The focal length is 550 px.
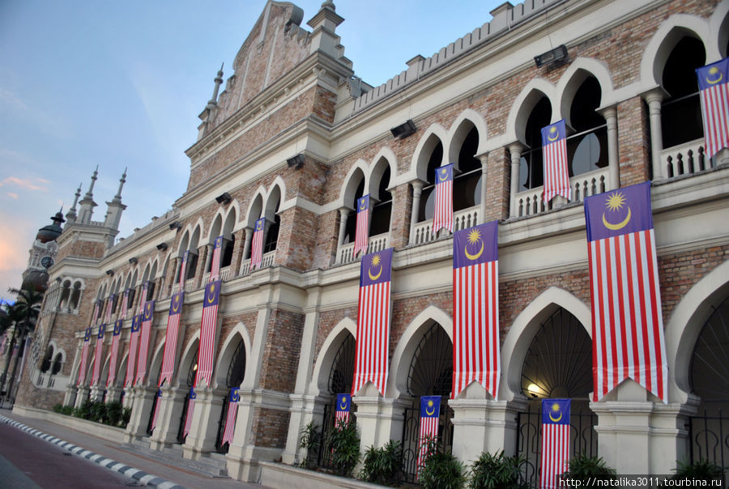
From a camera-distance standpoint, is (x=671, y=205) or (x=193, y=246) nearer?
(x=671, y=205)

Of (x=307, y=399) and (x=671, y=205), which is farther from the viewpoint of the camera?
(x=307, y=399)

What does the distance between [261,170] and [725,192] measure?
41.1ft

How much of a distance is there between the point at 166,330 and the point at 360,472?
11.1 m

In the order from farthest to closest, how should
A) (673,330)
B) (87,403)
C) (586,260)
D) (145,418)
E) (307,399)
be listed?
(87,403), (145,418), (307,399), (586,260), (673,330)

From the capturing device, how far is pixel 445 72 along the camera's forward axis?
12289 millimetres

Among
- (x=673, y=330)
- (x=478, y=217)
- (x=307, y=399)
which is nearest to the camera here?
(x=673, y=330)

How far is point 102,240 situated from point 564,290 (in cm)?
3230

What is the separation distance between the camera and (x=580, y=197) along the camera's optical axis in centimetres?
910

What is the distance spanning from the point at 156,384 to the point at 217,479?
8.31 meters

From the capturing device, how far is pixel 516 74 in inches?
431

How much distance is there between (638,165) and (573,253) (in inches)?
64.0

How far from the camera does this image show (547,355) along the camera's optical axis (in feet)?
39.7

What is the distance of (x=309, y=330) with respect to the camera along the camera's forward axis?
13734mm

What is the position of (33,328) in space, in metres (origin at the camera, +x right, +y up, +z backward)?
(-26.09, -6.61, -43.69)

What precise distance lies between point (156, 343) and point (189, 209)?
5.09m

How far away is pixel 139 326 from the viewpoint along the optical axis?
21.1 m

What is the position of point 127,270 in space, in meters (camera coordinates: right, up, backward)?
(-12.16, -1.35, -28.44)

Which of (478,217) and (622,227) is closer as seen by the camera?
(622,227)

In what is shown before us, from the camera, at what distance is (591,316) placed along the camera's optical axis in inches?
313

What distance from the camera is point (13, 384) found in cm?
4650

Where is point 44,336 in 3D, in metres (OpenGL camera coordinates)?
(-18.55, -5.32, -32.09)

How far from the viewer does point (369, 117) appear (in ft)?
46.5
